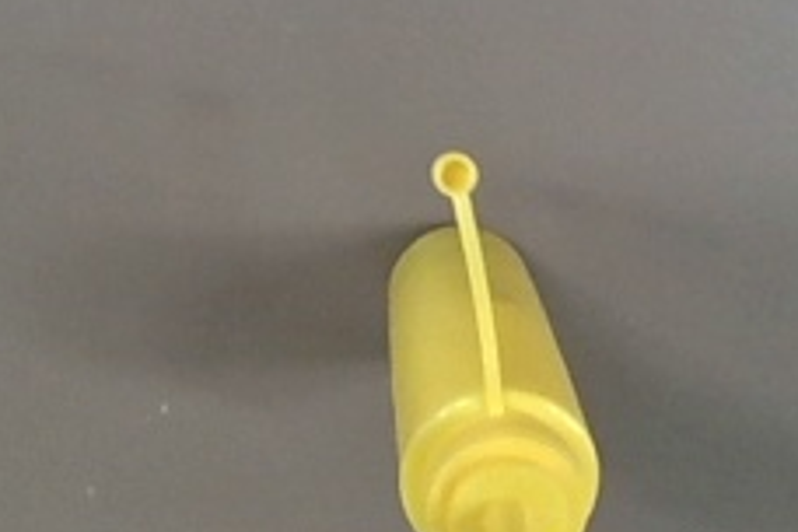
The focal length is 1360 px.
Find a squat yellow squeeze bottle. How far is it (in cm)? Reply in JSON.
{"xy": [488, 421], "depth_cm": 31.7}
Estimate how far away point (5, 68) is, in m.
0.440
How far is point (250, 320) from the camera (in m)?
0.457
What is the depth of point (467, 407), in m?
0.321
